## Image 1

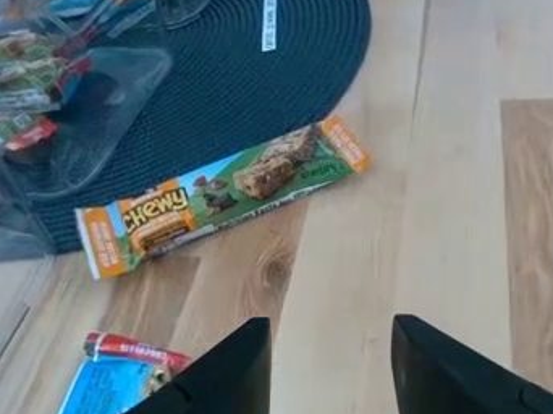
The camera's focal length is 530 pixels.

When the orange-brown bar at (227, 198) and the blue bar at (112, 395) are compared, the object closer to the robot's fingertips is the blue bar.
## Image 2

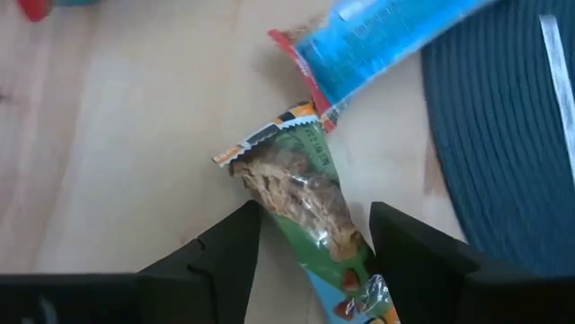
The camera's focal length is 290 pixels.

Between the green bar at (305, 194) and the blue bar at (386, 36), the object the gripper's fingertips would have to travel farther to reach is the blue bar.
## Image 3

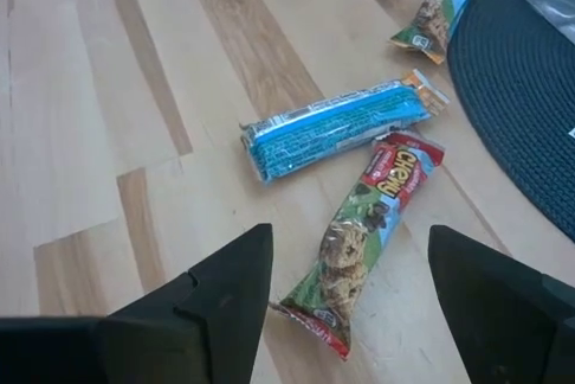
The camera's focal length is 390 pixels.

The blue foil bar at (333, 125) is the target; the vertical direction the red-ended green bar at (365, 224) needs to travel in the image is up.
